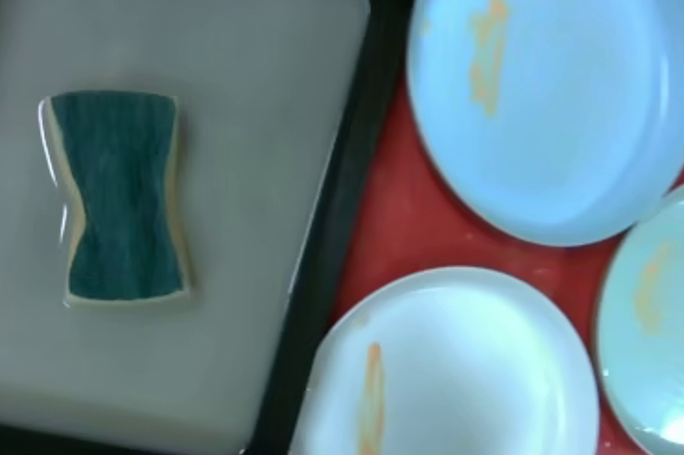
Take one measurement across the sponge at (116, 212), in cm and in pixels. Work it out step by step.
Physical span ~ 8.7 cm
Edge pixels: (108, 91), (122, 301)
Span in the image = sqrt((122 - 108)**2 + (301 - 91)**2) = 210 px
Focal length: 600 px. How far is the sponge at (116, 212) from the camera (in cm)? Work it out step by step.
Depth = focal length * physical span / span in the image = 600 * 8.7 / 210 = 24.9 cm
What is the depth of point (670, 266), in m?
0.362
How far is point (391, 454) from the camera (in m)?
0.328
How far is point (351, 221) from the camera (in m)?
0.291
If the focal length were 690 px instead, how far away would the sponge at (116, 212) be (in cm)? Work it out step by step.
Depth = focal length * physical span / span in the image = 690 * 8.7 / 210 = 28.6 cm
